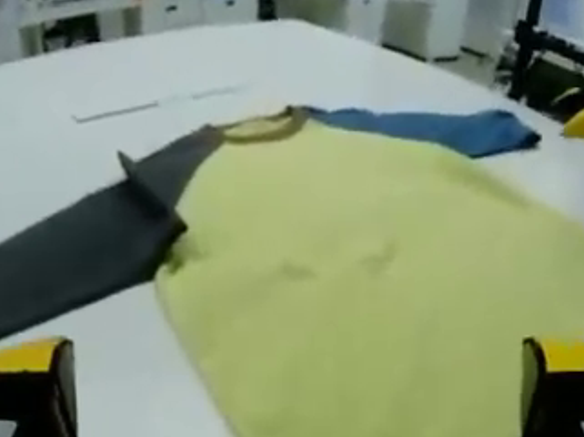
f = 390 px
Q1. Which one is more in the foreground, the spot at (x=148, y=268) or the spot at (x=299, y=228)? Reply in plain English.
A1. The spot at (x=148, y=268), it seems.

Q2. Guess how far the spot at (x=15, y=48) is from the lens. Report lengths in inches. No need to be exact. Reply in plain English.
A2. About 69 inches from the camera.

Q3. For the spot at (x=84, y=213) and the spot at (x=108, y=339), which is farther from the camera? Reply in plain English.
A3. The spot at (x=84, y=213), I'd say.

Q4. In three-dimensional space, how far apart are the spot at (x=313, y=30) and the spot at (x=177, y=434)? Report lengths in inches. No need to be exact. Reply in plain English.
A4. Estimated: 43 inches.

Q5. What distance is the spot at (x=177, y=434) from the camera at? Report lengths in inches. No need to be exact. Reply in plain English.
A5. 7 inches, roughly.

Q6. Please report the distance between the lens and the spot at (x=313, y=30). Report lengths in inches. No need to be exact. Reply in plain English.
A6. Around 41 inches.

Q7. What distance is there between the spot at (x=15, y=48) and the spot at (x=299, y=228)? Report lengths in inches. No need to be exact. Reply in plain English.
A7. Roughly 98 inches in a straight line.

